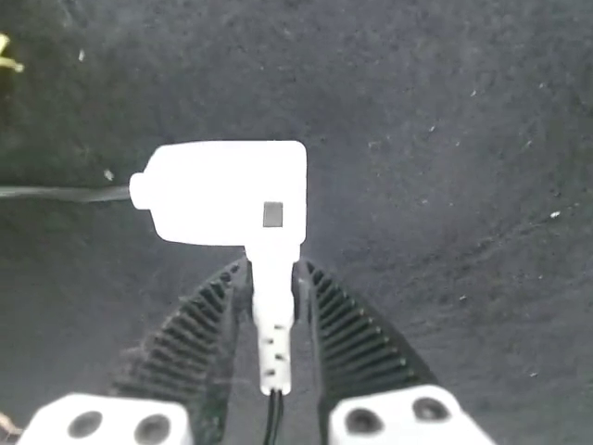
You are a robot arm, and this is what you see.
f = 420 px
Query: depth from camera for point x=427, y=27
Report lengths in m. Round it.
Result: Approx. 0.10 m
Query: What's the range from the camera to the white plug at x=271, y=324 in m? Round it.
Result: Approx. 0.13 m
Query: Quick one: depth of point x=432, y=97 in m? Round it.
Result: Approx. 0.11 m
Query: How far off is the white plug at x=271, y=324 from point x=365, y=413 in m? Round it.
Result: Approx. 0.05 m
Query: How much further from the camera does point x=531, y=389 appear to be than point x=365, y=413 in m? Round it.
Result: Approx. 0.09 m
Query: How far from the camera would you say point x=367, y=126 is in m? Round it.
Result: Approx. 0.12 m
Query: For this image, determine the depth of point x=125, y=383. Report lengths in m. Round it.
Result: Approx. 0.08 m
